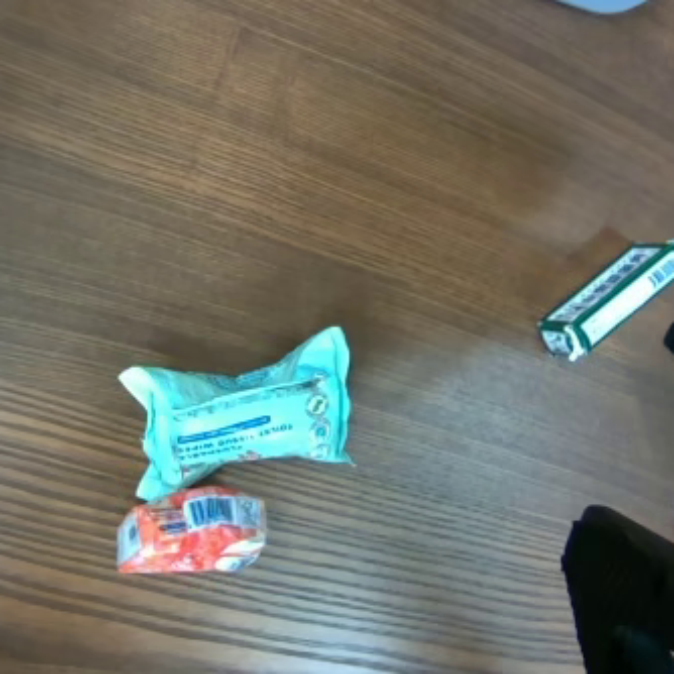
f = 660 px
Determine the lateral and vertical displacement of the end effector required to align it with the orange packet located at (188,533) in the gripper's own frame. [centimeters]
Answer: Left: 2.9 cm; down: 17.2 cm
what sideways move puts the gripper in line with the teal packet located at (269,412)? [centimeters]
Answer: Right: 1.2 cm
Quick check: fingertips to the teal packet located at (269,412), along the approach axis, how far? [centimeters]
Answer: 20.8 cm
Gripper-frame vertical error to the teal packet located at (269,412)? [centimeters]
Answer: Down: 12.2 cm
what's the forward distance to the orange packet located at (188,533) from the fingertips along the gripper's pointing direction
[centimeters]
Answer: 17.5 cm
